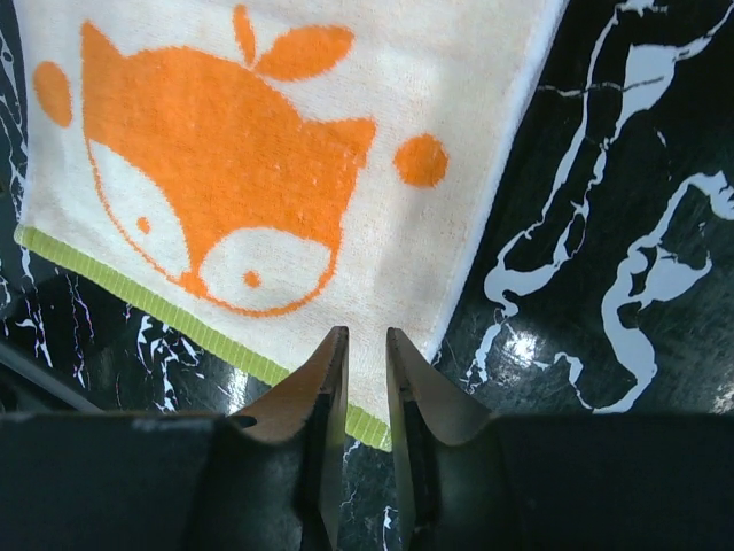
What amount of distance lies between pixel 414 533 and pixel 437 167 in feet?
0.393

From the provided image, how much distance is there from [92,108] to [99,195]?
0.043 m

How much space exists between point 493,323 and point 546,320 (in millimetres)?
19

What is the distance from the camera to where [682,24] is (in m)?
0.123

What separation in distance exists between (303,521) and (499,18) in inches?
5.78

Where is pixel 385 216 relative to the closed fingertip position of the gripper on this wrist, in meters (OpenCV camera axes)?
(0.007, -0.044, 0.022)

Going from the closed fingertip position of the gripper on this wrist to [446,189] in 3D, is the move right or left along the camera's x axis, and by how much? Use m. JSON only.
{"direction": "right", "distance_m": 0.029}

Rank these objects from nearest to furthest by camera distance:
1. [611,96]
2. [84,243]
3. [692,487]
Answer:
[692,487] → [611,96] → [84,243]

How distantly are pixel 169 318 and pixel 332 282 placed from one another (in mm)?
103

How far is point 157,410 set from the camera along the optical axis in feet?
0.911

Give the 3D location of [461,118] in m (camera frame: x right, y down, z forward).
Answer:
(0.031, -0.055, 0.152)

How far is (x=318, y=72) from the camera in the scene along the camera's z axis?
6.46 inches

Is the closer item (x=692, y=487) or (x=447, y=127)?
(x=692, y=487)

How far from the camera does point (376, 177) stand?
0.553 ft

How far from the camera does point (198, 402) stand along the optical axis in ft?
0.848

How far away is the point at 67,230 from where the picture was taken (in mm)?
247

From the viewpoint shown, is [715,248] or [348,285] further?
[348,285]

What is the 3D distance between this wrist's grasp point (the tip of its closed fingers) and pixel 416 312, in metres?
0.038

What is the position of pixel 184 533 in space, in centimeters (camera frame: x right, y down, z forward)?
(-1.2, 1.7, 2.9)

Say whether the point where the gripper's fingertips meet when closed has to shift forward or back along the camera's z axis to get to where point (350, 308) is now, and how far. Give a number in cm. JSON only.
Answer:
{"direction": "forward", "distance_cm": 3.8}

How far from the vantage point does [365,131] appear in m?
0.163

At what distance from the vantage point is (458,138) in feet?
0.504

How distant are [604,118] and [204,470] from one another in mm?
148

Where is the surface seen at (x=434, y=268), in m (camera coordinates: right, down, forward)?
(0.024, -0.005, 0.172)

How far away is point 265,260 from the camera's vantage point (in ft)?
0.653

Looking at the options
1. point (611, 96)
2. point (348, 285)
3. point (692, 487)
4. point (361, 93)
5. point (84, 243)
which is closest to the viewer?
point (692, 487)

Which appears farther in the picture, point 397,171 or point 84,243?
point 84,243
